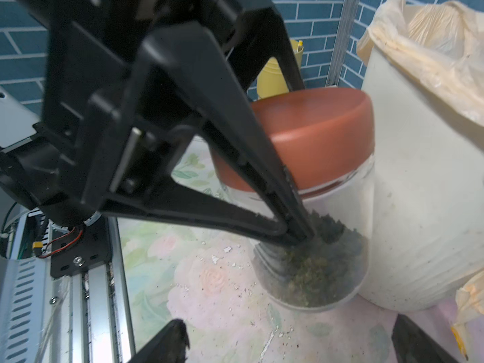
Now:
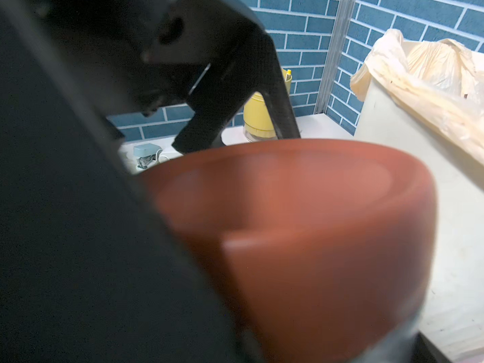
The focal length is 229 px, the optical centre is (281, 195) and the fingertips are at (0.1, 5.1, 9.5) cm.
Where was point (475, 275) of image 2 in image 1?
[453, 206]
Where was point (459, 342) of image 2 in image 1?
[445, 272]
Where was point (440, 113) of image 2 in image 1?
[420, 66]
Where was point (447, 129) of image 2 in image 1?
[425, 79]
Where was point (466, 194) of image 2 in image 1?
[443, 135]
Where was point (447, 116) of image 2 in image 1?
[426, 68]
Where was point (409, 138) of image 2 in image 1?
[400, 93]
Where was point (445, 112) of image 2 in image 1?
[424, 65]
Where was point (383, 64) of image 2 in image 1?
[381, 28]
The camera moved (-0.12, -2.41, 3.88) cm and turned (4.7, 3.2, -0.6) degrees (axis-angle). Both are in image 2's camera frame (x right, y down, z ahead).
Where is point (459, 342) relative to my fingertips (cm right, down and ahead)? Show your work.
In image 1: (445, 272)
Lens distortion: small
With the camera's turn undone = (445, 272) rotated by (-4.7, -3.2, 0.6) degrees = (430, 292)
Parallax in y = 292 − 342 = -50 px
Pixels from centre = 292 − 195 = 97 px
Depth = (focal length × move down − pixels from centre × move ahead) ÷ parallax = (229 × (-2.41) − 97 × 3.88) ÷ (-50) = (-551.89 − 376.36) ÷ (-50) = -928.25 ÷ (-50) = 18.6 cm
Right of the camera ≈ 14.5 cm
Down from the camera ≈ 11.1 cm
Offset = (right, down, depth) − fingertips = (14.5, 11.1, 18.6) − (0.1, 5.1, 9.5) = (14.4, 6.0, 9.1) cm
Between the fingers? no
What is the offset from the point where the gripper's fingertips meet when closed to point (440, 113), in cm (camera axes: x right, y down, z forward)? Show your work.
In image 1: (420, 66)
Lens distortion: small
With the camera's turn undone = (420, 66) rotated by (-4.7, -3.2, 0.6) degrees = (399, 94)
Parallax in x = 399 − 440 = -41 px
Pixels from centre = 399 − 281 = 118 px
Depth = (focal length × move right − pixels from centre × move ahead) ÷ parallax = (229 × (-0.12) − 118 × 3.88) ÷ (-41) = (-27.48 − 457.84) ÷ (-41) = -485.32 ÷ (-41) = 11.8 cm
Right of the camera ≈ 8.1 cm
Down from the camera ≈ -4.0 cm
Offset = (right, down, depth) − fingertips = (8.1, -4.0, 11.8) − (0.1, 5.1, 9.5) = (8.0, -9.1, 2.3) cm
Between the fingers? no
